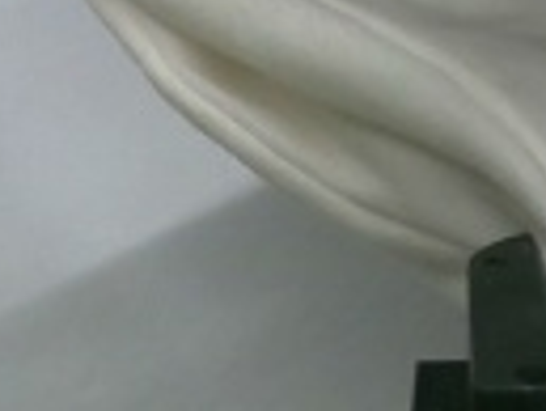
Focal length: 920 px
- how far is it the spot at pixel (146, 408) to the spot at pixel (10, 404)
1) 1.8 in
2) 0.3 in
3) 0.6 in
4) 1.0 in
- 4
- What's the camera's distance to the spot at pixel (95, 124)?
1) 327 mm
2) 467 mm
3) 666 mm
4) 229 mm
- 4
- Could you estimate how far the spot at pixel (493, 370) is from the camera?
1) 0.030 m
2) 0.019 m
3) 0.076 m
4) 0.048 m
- 3
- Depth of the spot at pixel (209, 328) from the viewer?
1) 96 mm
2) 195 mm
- 2
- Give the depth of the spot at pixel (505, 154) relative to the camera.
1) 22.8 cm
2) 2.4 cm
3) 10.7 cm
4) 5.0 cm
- 3
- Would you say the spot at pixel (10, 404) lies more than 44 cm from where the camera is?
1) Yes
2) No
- 2
